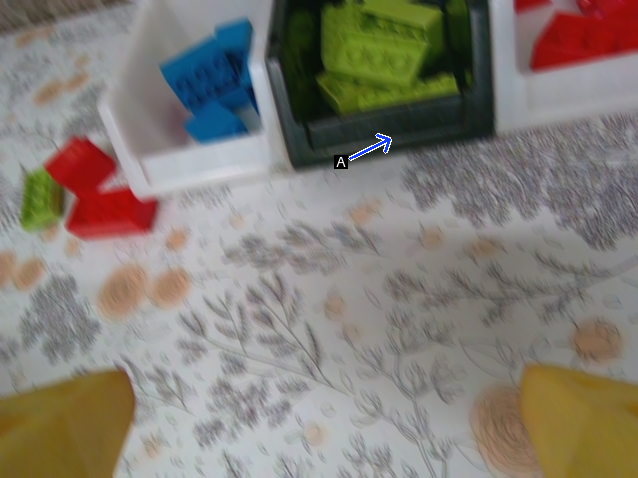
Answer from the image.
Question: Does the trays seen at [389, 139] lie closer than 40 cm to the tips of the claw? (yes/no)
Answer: Yes.

